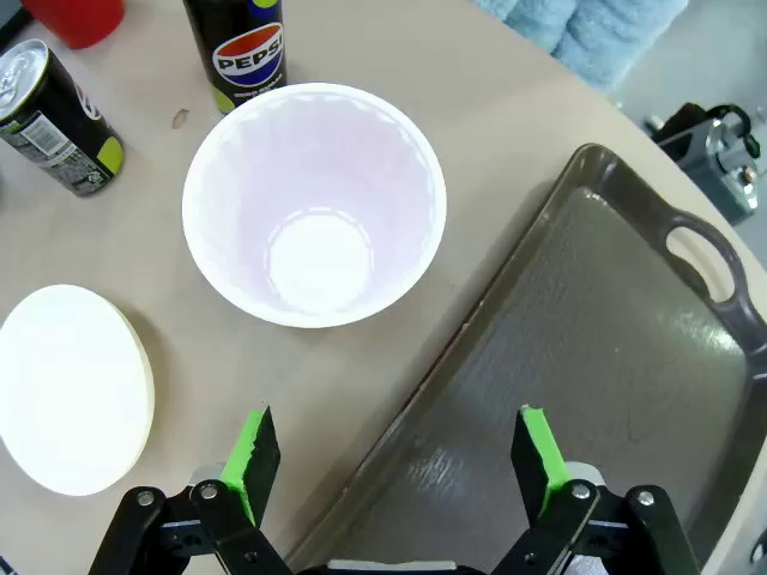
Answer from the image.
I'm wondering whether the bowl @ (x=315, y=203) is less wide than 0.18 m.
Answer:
yes
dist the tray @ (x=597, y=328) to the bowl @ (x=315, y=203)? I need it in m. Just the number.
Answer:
0.197
